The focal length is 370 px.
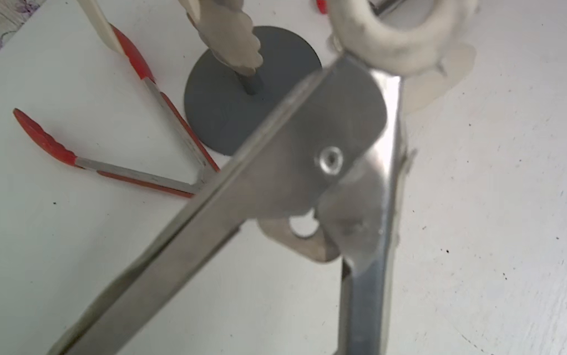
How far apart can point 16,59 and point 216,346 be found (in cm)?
37.7

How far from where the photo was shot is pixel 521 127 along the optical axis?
0.996ft

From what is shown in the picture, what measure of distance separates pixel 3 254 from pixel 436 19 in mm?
437

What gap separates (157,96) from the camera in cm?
39.5

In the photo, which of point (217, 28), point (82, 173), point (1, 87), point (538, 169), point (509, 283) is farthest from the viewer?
point (1, 87)

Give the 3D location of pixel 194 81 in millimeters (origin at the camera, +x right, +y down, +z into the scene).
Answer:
(-85, -90, 403)

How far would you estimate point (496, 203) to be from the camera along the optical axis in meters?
0.29

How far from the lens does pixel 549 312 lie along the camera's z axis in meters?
0.25

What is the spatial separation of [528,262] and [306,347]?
7.40 inches

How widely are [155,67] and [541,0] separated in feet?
1.33

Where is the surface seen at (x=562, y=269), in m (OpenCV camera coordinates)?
(0.220, 0.069, 0.257)

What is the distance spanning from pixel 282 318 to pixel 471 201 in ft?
0.60

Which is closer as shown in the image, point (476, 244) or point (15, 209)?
point (476, 244)

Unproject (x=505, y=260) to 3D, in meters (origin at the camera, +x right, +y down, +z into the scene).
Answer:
(0.178, 0.063, 0.271)

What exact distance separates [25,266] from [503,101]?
0.45 meters

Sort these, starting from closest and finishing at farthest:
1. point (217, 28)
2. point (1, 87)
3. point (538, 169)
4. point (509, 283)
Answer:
1. point (217, 28)
2. point (509, 283)
3. point (538, 169)
4. point (1, 87)

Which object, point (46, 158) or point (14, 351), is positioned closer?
point (14, 351)

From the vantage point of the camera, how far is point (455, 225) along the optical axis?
0.29 m

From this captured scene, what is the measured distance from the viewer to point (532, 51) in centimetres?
32.5

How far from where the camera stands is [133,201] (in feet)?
1.23

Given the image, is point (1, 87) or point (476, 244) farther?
point (1, 87)

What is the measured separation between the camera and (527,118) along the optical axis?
0.998 ft

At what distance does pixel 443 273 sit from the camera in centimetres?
28.1
